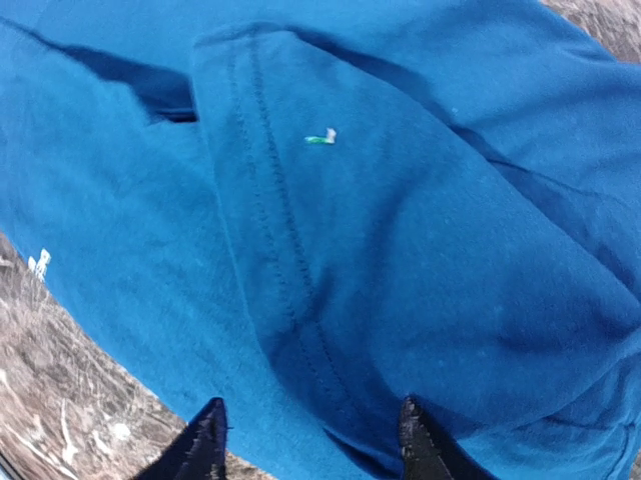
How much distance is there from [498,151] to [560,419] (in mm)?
96

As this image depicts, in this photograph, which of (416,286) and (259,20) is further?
(259,20)

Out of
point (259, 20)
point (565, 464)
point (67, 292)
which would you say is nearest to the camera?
point (565, 464)

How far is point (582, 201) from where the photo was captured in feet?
0.31

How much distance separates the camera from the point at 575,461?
0.08 meters

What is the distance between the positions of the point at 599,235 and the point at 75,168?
23.1 cm

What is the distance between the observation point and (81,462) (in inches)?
6.78

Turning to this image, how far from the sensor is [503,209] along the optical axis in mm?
90

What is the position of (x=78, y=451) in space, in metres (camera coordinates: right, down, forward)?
(-0.165, 0.149, 0.171)

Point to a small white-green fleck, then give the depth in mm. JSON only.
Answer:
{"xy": [330, 138], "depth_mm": 100}

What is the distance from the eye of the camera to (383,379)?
0.325 feet

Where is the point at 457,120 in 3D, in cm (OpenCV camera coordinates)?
(4.9, -4.1, 10.4)

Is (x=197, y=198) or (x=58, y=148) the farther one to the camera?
(x=58, y=148)

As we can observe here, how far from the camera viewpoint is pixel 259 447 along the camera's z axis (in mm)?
117

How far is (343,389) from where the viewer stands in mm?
100

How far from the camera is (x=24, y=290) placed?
0.17m

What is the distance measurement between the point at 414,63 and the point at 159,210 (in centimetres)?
11.0

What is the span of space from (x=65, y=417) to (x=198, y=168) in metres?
0.20
